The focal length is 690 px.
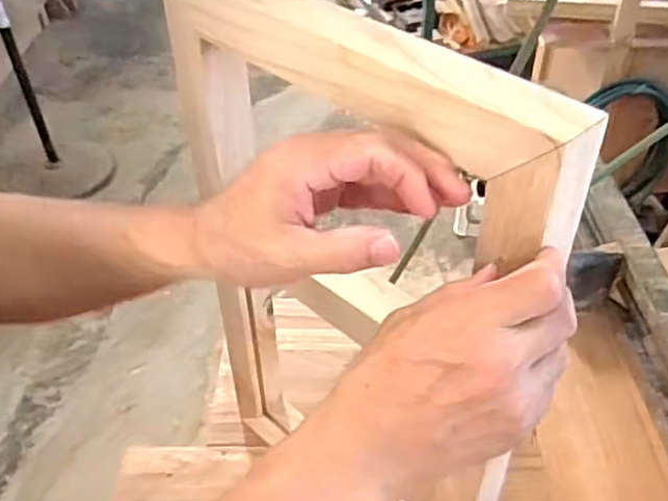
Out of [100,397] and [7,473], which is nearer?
[7,473]

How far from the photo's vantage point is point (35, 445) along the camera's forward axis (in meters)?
1.707

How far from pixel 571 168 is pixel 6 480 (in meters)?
1.682

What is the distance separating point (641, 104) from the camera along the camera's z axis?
1.788 m

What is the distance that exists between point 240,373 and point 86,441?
1158mm

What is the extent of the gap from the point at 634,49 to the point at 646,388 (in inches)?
48.14

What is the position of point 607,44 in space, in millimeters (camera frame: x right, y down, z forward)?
(678, -508, 1730)

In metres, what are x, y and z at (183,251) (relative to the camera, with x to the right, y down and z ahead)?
(-0.085, 0.001, 0.397)

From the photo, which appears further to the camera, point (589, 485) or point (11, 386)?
point (11, 386)

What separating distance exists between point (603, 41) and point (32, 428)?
5.709 feet

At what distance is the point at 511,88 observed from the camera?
368 millimetres

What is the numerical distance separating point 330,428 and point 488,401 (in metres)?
0.076

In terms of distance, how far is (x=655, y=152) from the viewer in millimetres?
2066

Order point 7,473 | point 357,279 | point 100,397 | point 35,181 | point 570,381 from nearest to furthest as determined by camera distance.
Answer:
point 357,279 → point 570,381 → point 7,473 → point 100,397 → point 35,181

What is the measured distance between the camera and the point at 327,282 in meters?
0.559

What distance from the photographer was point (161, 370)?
185.6 cm

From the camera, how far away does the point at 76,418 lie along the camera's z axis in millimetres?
1770

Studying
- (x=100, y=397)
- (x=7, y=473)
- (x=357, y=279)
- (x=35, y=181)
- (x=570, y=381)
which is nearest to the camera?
(x=357, y=279)

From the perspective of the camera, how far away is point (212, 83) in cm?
55.3

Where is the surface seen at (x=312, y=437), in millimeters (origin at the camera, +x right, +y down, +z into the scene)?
(-10, 88, 319)

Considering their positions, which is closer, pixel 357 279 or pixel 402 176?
pixel 402 176

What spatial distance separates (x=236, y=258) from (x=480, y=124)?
5.92 inches

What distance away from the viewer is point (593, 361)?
36.60 inches
